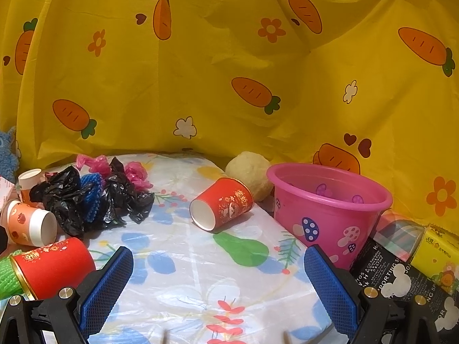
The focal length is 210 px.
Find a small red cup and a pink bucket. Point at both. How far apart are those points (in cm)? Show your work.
Small red cup: pixel (226, 199), depth ≈ 30.7 cm
Pink bucket: pixel (328, 207), depth ≈ 25.0 cm
Offset across the image ≈ 13.4 cm
Depth offset = 30.7 − 25.0 = 5.7 cm
Straight-line distance = √(offset across the image² + depth offset²) = √(13.4² + 5.7²) = 14.6 cm
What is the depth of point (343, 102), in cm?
45.8
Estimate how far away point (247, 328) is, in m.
0.17
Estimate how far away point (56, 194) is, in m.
0.23
